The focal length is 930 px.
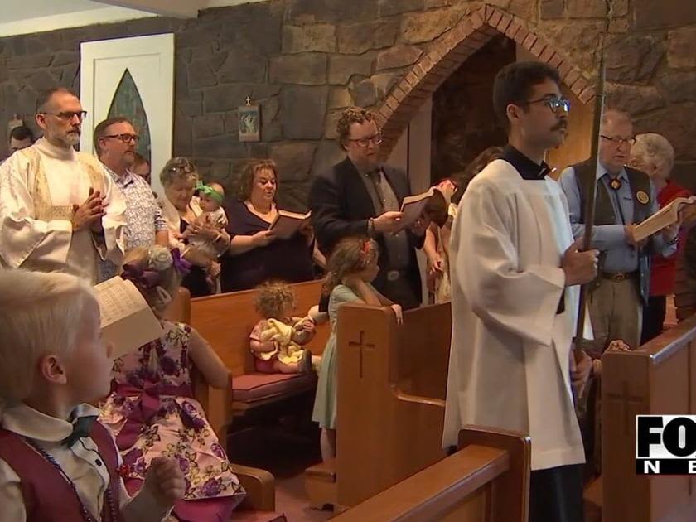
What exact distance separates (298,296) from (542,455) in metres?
2.26

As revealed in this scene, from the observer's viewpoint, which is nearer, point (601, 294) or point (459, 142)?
point (601, 294)

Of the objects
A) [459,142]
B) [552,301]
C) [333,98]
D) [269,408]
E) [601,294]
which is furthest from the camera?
[459,142]

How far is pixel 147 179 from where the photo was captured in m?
6.70

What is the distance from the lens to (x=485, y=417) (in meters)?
2.36

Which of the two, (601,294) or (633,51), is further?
(633,51)

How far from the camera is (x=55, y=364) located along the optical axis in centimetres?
123

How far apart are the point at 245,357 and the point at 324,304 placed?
0.50 m

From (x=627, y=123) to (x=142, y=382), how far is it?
212 centimetres

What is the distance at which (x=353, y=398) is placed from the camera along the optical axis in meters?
3.26

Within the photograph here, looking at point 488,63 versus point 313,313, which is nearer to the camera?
point 313,313

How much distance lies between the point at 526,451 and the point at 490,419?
63cm

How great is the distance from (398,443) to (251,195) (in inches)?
77.9

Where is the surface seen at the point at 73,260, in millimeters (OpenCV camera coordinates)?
(-991, -2, 3357)

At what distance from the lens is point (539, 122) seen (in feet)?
7.66

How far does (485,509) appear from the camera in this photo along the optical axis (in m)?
1.74

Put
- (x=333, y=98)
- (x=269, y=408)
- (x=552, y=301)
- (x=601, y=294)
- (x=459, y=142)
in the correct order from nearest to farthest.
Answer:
(x=552, y=301)
(x=601, y=294)
(x=269, y=408)
(x=333, y=98)
(x=459, y=142)

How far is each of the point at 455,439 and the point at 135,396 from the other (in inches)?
35.3

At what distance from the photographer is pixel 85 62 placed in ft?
23.2

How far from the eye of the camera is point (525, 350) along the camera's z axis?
2332 millimetres

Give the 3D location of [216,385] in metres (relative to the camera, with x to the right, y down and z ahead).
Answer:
(-0.38, 0.36, 2.67)

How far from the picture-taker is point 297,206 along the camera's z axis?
20.3 ft

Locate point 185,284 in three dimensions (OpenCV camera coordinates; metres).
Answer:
(-0.81, 0.12, 4.62)
